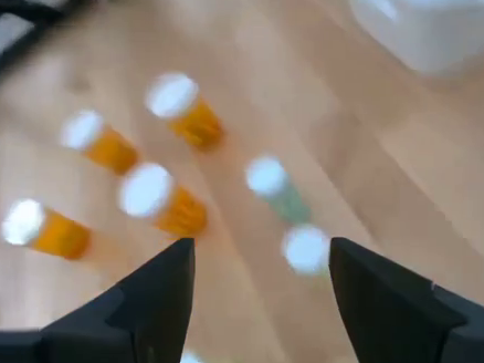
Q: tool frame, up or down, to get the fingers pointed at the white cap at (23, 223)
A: down
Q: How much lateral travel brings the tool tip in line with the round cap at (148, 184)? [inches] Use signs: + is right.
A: -3.1
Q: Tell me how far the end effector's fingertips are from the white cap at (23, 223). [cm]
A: 31.6
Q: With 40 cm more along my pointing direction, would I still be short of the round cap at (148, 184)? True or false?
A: false
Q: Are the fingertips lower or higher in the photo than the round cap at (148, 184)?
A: lower
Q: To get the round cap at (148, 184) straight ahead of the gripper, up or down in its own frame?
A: down
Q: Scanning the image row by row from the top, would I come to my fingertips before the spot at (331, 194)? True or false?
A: false
